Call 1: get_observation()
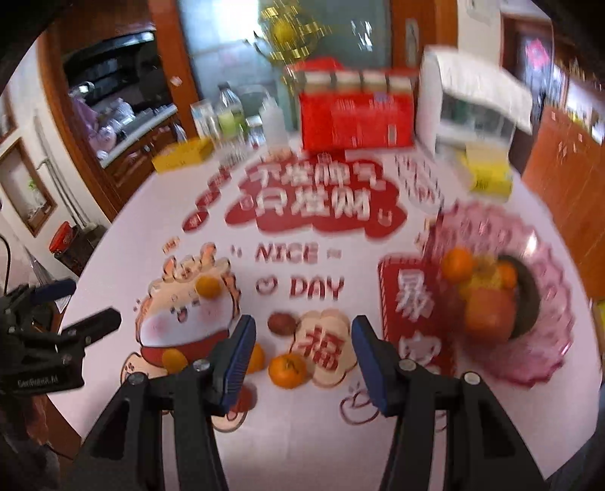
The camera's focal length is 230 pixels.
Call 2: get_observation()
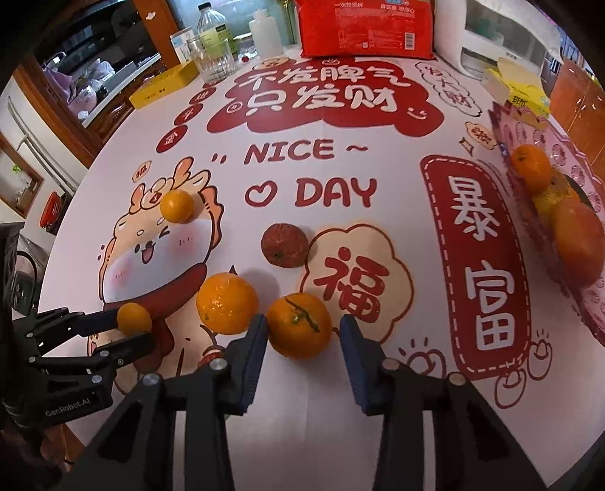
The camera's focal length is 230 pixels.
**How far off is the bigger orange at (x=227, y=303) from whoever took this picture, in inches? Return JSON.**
{"value_in": 5.0}

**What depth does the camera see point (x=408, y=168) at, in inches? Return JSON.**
{"value_in": 7.3}

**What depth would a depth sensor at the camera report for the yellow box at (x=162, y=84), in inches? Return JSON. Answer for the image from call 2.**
{"value_in": 13.8}

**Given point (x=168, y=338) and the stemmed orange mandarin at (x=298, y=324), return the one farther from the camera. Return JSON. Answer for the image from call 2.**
{"value": "point (x=168, y=338)"}

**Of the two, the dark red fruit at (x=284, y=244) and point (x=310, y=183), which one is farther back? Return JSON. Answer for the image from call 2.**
{"value": "point (x=310, y=183)"}

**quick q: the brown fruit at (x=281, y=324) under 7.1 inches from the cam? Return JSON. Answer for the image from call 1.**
{"value": false}

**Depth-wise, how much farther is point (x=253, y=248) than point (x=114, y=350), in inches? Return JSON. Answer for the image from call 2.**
{"value_in": 2.8}

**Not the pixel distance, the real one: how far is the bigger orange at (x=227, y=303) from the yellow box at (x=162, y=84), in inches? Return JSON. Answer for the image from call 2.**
{"value_in": 22.6}

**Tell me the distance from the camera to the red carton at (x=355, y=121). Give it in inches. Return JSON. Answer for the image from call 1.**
{"value_in": 17.2}

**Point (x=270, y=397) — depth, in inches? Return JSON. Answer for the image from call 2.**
{"value_in": 5.2}

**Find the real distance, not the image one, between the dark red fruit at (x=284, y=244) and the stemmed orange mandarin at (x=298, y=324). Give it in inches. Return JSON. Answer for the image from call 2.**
{"value_in": 2.1}

